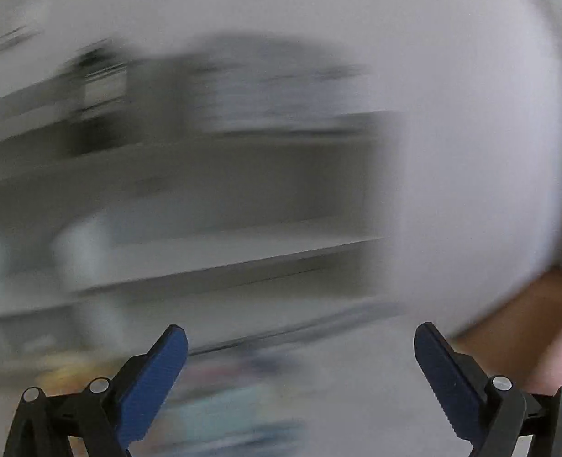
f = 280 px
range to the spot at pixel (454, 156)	29.2 in
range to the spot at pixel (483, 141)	30.9 in
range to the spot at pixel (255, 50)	17.7 in
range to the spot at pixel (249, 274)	22.6 in
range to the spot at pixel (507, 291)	49.7 in
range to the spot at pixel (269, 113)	17.9 in
